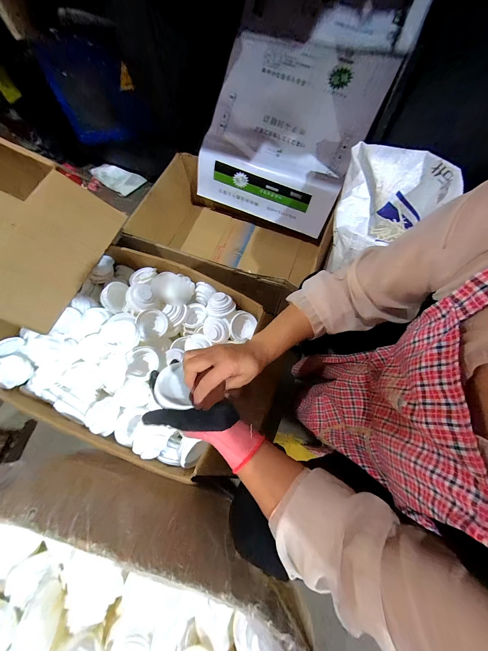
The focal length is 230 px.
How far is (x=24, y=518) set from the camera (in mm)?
375

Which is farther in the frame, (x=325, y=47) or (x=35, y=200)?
(x=325, y=47)

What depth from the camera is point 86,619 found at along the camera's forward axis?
1.310 feet

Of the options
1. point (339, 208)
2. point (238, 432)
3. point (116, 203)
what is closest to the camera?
point (238, 432)

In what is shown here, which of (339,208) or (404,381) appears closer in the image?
(404,381)

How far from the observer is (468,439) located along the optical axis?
0.182 metres

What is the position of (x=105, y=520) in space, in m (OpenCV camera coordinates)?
(-0.238, 0.334, 0.390)

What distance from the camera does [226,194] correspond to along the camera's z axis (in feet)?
3.292

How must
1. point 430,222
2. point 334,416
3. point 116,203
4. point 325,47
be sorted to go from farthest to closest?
point 116,203, point 325,47, point 334,416, point 430,222

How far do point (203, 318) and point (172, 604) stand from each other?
60.5cm

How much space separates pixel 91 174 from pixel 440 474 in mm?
1667

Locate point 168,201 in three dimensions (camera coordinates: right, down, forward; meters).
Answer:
(-0.358, -0.586, 1.081)

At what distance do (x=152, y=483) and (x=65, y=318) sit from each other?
463 mm

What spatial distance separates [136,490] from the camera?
0.446 m

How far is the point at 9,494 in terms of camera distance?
401 millimetres

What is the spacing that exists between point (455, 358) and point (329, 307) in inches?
7.38

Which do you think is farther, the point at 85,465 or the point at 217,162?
the point at 217,162

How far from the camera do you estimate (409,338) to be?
274 mm

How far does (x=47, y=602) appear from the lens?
0.395 m

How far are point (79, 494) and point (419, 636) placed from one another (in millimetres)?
501

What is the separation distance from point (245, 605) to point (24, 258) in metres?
0.815

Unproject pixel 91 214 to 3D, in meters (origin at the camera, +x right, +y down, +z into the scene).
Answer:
(-0.412, -0.299, 0.616)

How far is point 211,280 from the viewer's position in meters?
0.632
